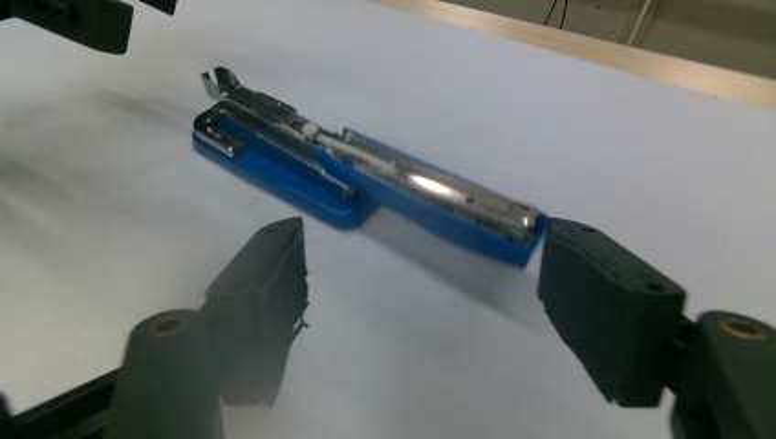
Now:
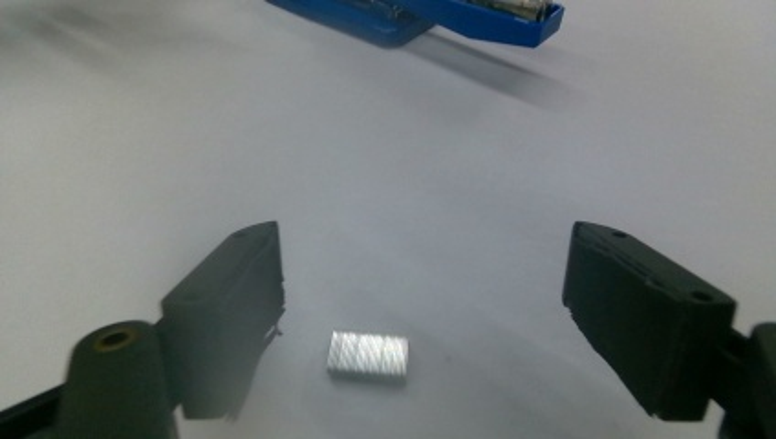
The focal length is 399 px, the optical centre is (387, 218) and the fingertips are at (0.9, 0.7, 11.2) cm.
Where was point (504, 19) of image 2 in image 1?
[492, 238]
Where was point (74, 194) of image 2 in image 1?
out of view
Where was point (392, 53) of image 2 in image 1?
[348, 237]
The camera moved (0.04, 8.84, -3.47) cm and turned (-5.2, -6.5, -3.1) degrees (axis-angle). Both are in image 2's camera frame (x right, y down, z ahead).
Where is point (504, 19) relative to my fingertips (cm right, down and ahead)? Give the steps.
In image 1: (492, 238)
Lens distortion: small
With the camera's turn undone = (492, 238) rotated by (5.2, 6.5, 3.1) degrees = (542, 209)
Shift in y = 209 − 19 = 190 px
Pixels from centre = 209 − 218 = -9 px
Depth = (focal length × move down − pixels from centre × move ahead) ÷ shift = (399 × 8.84 − (-9) × (-3.47)) ÷ 190 = (3527.16 − 31.23) ÷ 190 = 3495.93 ÷ 190 = 18.4 cm
Right of the camera = (x − centre x) × depth ÷ focal length = (504 − 387) × 18.4 ÷ 399 = 5.4 cm
Down from the camera = (y − centre y) × depth ÷ focal length = (19 − 218) × 18.4 ÷ 399 = -9.2 cm
From the fingertips = (right, down, depth) − fingertips = (5.4, -9.2, 18.4) − (0.9, 0.7, 11.2) = (4.5, -9.9, 7.2) cm
Would the fingertips close on that exact spot? no
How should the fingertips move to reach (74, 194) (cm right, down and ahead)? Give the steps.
In image 1: out of view, so can't triangulate
Depth ≈ 18.1 cm
Right of the camera ≈ -14.4 cm
Down from the camera ≈ -1.1 cm
From the fingertips = (right, down, depth) − fingertips = (-14.4, -1.1, 18.1) − (0.9, 0.7, 11.2) = (-15.3, -1.8, 6.9) cm
Would the fingertips close on that exact spot? no
